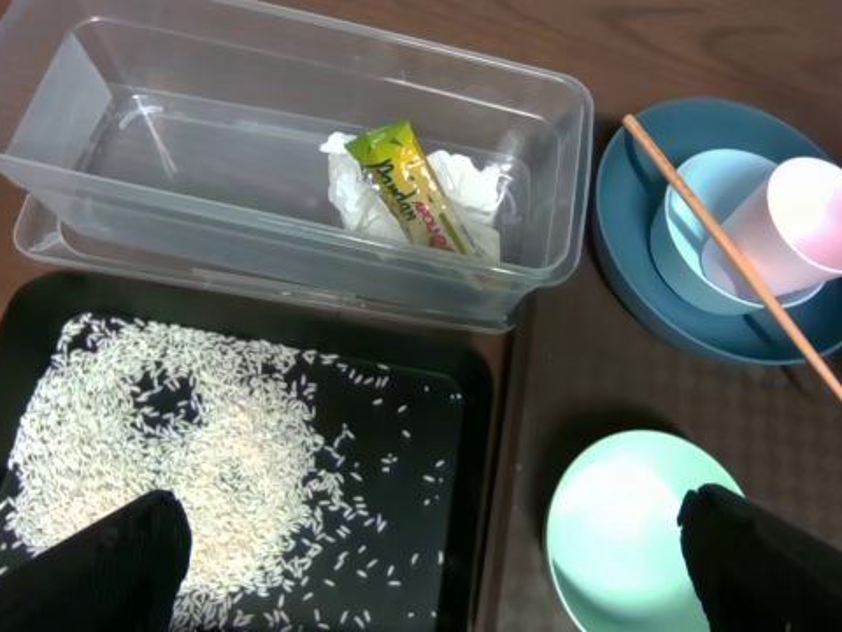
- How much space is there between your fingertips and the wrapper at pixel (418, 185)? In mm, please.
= 281
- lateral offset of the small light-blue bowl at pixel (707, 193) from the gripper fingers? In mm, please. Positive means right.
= 190
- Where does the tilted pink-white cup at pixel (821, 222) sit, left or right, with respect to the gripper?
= right
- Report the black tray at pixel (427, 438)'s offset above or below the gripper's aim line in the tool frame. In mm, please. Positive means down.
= 147
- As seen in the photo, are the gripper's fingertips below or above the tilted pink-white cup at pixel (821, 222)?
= below
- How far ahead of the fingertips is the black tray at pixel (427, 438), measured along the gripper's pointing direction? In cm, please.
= 20.9
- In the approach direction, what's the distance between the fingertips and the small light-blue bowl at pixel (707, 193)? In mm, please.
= 316
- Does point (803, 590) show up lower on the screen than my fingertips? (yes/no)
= yes
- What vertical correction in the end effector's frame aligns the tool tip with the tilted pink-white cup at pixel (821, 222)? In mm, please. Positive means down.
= 30
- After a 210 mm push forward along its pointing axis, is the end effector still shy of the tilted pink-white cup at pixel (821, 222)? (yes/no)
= yes
